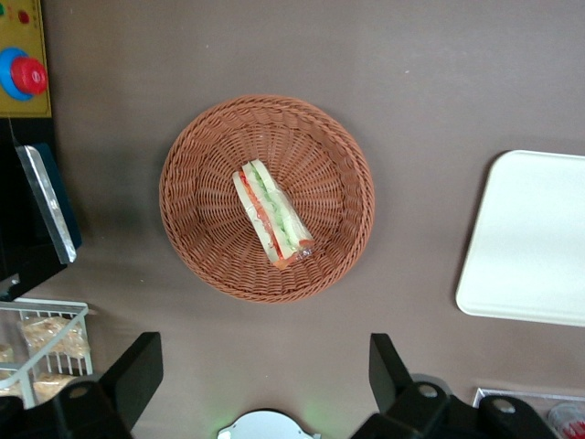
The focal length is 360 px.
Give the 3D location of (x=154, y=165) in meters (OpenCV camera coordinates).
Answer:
(-0.209, -0.088, 0.524)

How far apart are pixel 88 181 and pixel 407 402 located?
1.876ft

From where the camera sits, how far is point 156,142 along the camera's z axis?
0.513m

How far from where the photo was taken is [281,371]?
2.106 feet

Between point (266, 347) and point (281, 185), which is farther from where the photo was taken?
point (266, 347)

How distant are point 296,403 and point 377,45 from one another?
61.6 cm

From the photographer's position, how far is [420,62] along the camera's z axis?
46.2cm

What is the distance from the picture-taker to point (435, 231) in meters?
0.539

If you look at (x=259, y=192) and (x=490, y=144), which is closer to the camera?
(x=259, y=192)

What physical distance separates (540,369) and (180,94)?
0.738 meters

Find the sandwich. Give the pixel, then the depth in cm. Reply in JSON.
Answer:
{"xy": [272, 224], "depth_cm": 43.8}

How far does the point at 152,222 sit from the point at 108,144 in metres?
0.131

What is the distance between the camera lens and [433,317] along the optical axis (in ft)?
1.932

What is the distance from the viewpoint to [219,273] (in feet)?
1.747

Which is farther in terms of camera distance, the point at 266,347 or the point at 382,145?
the point at 266,347

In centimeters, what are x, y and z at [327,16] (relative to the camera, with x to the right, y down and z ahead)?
(4.2, -26.5, 44.9)

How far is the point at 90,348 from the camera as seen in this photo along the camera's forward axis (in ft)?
2.095

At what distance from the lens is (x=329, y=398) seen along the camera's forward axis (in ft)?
2.157

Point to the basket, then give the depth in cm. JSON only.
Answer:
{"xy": [202, 165], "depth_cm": 50.7}
